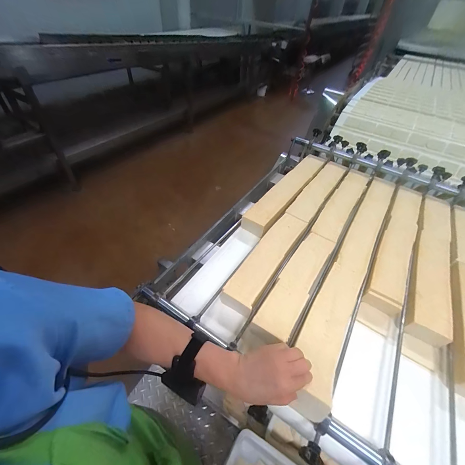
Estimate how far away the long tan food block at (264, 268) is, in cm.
63.3
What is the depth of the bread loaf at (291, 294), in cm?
58.3
